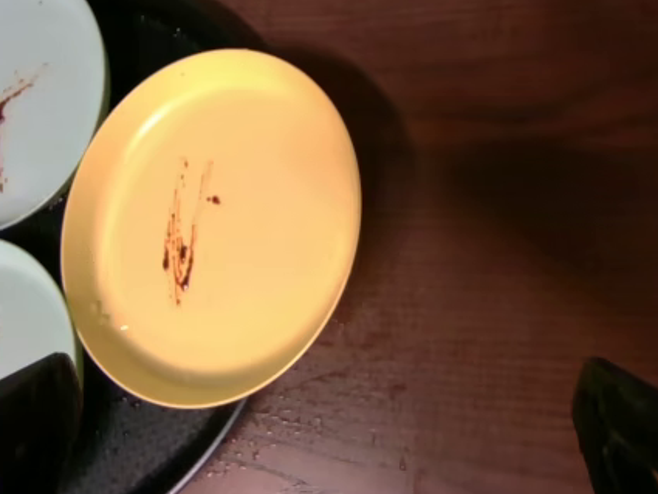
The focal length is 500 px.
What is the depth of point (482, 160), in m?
0.269
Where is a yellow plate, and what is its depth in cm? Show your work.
Position in the image: (209, 228)
Endpoints: (212, 51), (212, 406)
Apparent span = 406 - 51 = 355 px
Physical span ~ 18.3 cm
Distance from the camera = focal length * physical span / apparent span = 500 * 18.3 / 355 = 25.8 cm
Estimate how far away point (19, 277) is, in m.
0.306
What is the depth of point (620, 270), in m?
0.243
